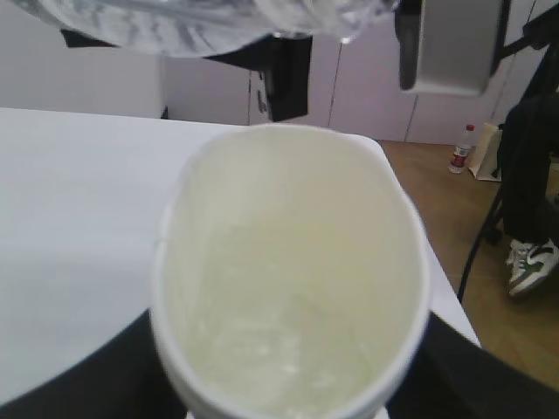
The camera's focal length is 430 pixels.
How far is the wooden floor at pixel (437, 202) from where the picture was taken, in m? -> 1.862 m or so.
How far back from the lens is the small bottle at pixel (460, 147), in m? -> I'd estimate 2.176 m.
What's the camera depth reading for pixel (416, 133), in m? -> About 2.336 m.
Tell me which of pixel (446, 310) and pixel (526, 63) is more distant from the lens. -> Pixel (526, 63), I'd say.
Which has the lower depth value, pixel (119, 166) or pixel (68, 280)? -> Pixel (68, 280).
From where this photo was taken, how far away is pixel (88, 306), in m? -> About 0.266 m from the camera.
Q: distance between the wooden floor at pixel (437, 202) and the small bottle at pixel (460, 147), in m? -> ~0.473 m
